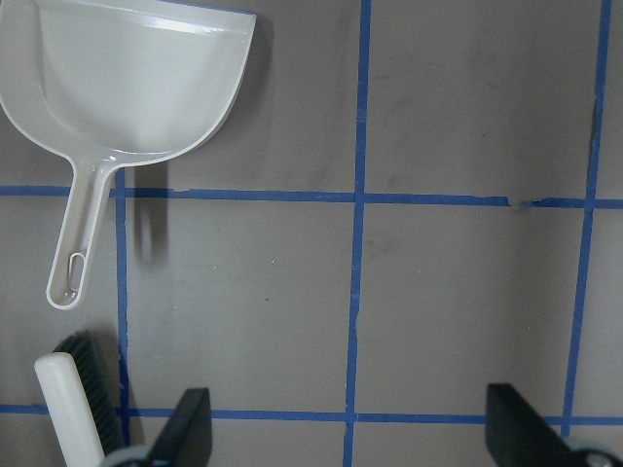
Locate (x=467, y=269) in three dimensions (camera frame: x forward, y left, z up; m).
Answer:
(0.471, -0.157, -0.040)

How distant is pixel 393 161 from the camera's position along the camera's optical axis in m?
0.46

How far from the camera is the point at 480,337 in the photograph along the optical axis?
480mm

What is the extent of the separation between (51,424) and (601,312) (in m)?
0.61

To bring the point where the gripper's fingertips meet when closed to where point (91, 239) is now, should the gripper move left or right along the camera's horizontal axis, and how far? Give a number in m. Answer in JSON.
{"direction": "left", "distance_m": 0.206}

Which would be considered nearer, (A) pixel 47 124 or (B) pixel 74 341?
(A) pixel 47 124

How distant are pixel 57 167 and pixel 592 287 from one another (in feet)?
1.86

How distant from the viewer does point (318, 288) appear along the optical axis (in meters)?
0.47

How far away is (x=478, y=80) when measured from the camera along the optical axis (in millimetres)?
448

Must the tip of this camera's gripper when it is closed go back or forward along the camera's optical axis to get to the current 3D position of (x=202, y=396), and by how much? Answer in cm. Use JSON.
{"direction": "back", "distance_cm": 2.1}

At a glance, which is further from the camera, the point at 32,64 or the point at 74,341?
the point at 74,341

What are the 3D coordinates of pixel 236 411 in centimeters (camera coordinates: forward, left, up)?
(48.9, 8.8, -19.7)

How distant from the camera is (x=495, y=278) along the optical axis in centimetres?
47.2

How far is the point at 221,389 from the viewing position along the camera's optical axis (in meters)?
0.49

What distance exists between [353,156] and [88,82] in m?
0.27

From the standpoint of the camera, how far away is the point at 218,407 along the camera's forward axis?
1.601 feet

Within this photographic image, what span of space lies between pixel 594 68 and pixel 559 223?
0.16 m

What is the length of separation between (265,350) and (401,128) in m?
0.27

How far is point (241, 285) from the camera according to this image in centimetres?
47.2

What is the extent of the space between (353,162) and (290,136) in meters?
0.07

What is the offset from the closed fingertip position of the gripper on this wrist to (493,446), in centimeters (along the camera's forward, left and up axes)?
(-1.8, -4.5, -0.8)

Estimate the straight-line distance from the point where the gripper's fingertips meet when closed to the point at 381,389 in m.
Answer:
0.35

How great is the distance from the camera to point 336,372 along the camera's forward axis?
0.48m

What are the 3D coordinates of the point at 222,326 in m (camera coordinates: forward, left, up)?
(0.477, 0.101, -0.102)

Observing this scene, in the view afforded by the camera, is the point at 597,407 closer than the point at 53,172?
No
